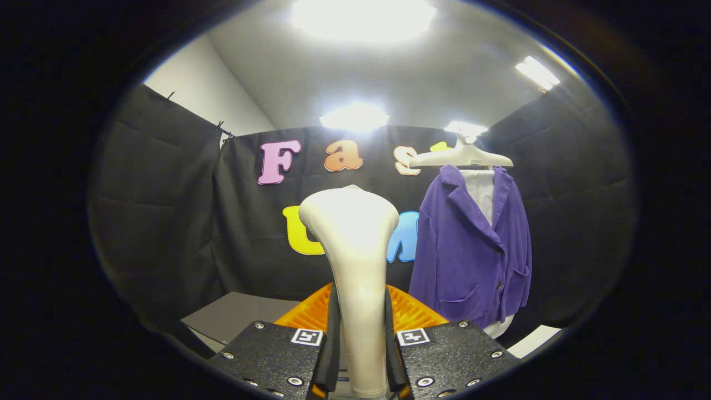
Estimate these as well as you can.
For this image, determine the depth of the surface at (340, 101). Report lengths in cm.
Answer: 216.8 cm
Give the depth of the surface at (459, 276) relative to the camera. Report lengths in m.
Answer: 0.385 m
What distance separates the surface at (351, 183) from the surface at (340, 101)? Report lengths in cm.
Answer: 193.9 cm
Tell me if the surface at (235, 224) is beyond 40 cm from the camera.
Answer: Yes
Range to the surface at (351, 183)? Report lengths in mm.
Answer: 1027 mm
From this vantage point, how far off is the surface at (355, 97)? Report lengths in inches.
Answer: 82.4 in
